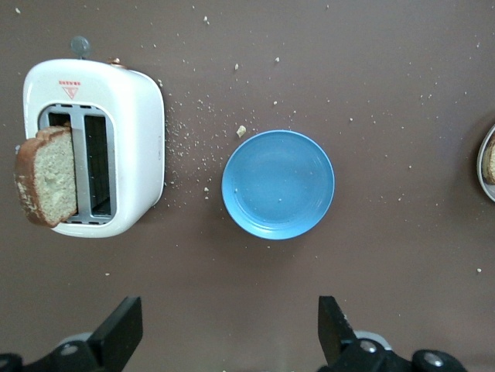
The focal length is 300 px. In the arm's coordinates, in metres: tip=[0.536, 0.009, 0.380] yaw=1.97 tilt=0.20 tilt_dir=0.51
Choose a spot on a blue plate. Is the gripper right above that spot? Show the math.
Blue plate: at (277, 181)
Where the gripper would land: (238, 163)
Gap right in the picture ≈ 0.067 m
Gap up in the picture ≈ -0.036 m
Picture right, in the arm's axes = (cos(yaw), sin(yaw)) = (cos(1.97), sin(1.97)) = (-0.389, 0.921)
Picture up, in the arm's axes = (-sin(yaw), cos(yaw)) = (-0.921, -0.389)
Move = gap right * picture right + gap up * picture up = 0.067 * (-0.389, 0.921) + (-0.036) * (-0.921, -0.389) = (0.007, 0.076) m
Goal = tip + move = (0.536, 0.009) + (0.007, 0.076) = (0.543, 0.085) m
Distance to move = sqrt(0.007^2 + 0.076^2) = 0.076 m
Lined up (within 0.02 m)? 0.076 >= 0.02, so no
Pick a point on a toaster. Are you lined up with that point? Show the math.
Toaster: at (110, 102)
Where the gripper would land: (238, 163)
Gap right in the picture ≈ -0.144 m
Gap up in the picture ≈ 0.106 m
Picture right, in the arm's axes = (cos(yaw), sin(yaw)) = (cos(1.97), sin(1.97)) = (-0.389, 0.921)
Picture up, in the arm's axes = (-sin(yaw), cos(yaw)) = (-0.921, -0.389)
Move = gap right * picture right + gap up * picture up = -0.144 * (-0.389, 0.921) + 0.106 * (-0.921, -0.389) = (-0.042, -0.174) m
Goal = tip + move = (0.536, 0.009) + (-0.042, -0.174) = (0.494, -0.165) m
Distance to move = sqrt((-0.042)^2 + (-0.174)^2) = 0.179 m
Lined up (within 0.02 m)? 0.179 >= 0.02, so no
